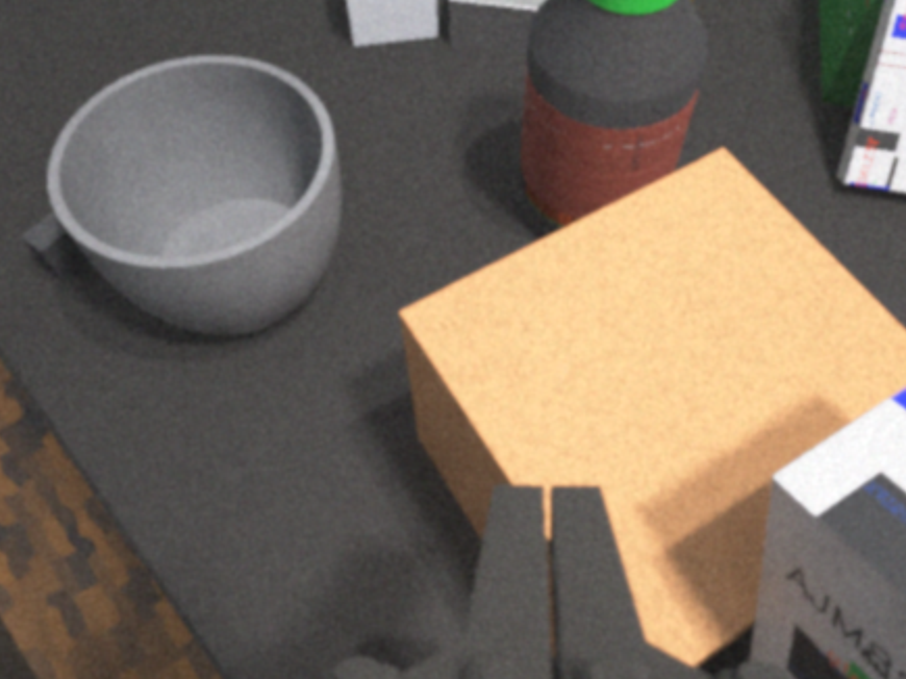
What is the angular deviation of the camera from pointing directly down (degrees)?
30
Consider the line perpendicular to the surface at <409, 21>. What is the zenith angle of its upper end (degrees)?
90
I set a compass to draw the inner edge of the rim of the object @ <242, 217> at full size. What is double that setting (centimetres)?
7.4
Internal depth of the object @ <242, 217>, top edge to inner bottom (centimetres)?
5.3
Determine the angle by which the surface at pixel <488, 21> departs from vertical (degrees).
0
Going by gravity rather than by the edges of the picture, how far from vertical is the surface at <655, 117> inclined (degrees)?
0
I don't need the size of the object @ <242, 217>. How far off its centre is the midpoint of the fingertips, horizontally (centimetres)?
15.5
